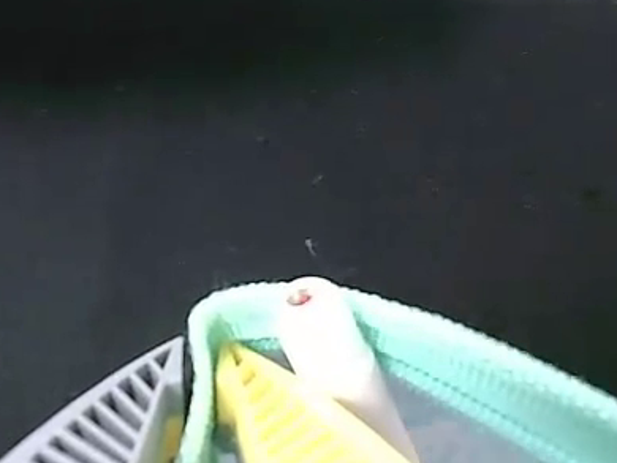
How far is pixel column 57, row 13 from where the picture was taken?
Depth: 32.4 centimeters.
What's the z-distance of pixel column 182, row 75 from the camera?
Looks like 31.8 centimeters.
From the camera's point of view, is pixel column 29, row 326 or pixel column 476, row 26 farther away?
Probably pixel column 476, row 26.
